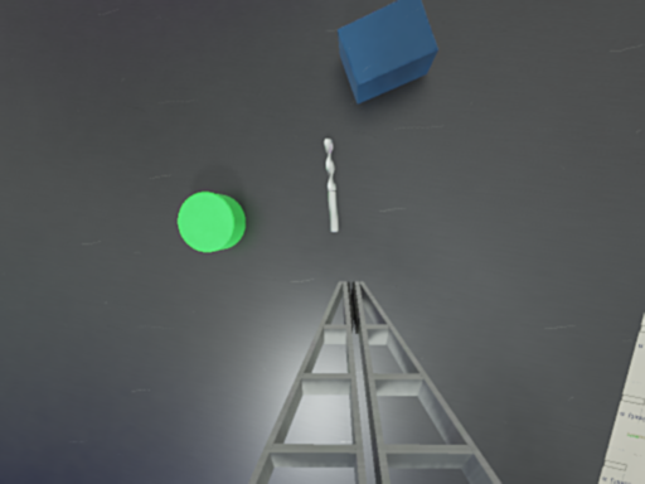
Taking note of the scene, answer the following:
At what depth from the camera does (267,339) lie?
0.745 feet

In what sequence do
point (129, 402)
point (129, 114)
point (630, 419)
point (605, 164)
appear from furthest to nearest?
point (630, 419), point (129, 402), point (129, 114), point (605, 164)

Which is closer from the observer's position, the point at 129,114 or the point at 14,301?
the point at 129,114

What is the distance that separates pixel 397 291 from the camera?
0.210 m

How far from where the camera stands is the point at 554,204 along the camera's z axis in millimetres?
192

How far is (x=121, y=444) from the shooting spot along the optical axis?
253mm

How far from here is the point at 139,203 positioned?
23.3 cm

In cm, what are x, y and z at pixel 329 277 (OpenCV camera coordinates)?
(0.6, 2.9, 21.6)

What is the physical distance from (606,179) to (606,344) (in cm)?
11.7

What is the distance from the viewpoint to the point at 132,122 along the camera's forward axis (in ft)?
0.747

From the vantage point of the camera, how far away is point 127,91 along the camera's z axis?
0.226m

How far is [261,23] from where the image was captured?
0.683ft

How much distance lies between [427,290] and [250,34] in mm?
241

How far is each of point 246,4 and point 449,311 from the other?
0.928 feet

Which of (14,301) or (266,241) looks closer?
(266,241)

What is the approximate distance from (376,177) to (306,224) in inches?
2.56

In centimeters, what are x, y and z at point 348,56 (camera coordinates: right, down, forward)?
(1.7, -11.9, 17.4)
